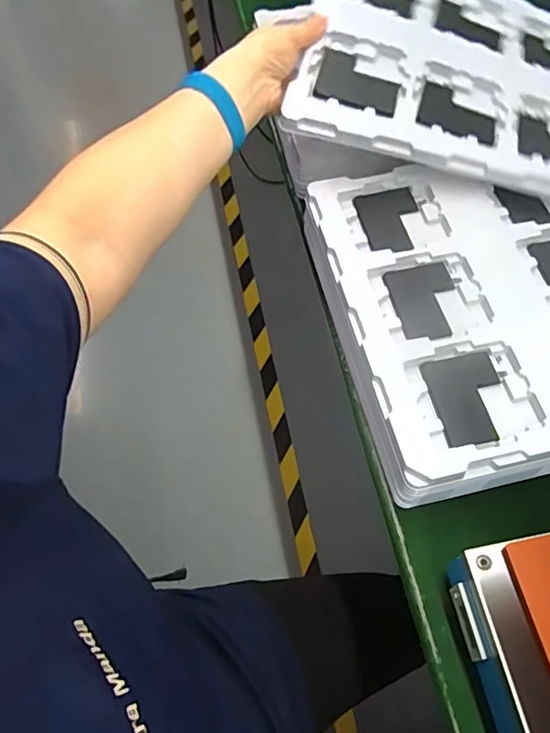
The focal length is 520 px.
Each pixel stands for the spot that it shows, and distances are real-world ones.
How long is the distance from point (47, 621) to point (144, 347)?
0.73 metres

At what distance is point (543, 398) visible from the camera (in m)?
0.38

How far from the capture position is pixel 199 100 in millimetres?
441

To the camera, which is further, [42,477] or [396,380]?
[396,380]

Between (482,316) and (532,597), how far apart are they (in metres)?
0.25

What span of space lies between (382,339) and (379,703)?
2.966 ft

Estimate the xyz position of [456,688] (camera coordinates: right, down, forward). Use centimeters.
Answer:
(12.4, 22.2, 31.8)

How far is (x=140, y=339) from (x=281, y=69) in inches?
21.03

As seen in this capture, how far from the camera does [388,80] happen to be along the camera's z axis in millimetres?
528

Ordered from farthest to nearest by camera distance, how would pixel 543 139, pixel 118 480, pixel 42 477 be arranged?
pixel 118 480
pixel 543 139
pixel 42 477

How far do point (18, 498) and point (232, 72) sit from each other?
38.5 cm

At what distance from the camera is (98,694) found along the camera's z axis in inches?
8.27

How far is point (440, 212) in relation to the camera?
503mm

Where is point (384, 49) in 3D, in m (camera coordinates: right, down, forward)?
(0.110, -0.296, 0.542)

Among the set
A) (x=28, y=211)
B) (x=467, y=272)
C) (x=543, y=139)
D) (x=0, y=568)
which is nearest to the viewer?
(x=0, y=568)

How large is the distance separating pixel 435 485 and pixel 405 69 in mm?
405

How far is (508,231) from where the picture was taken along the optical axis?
479mm

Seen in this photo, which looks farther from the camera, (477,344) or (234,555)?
(234,555)

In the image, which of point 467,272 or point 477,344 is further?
point 467,272

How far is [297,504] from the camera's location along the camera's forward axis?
1.14 metres

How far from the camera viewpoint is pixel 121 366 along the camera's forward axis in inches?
36.35

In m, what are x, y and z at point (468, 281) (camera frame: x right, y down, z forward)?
(0.171, -0.068, 0.454)

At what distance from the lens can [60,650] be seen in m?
0.22
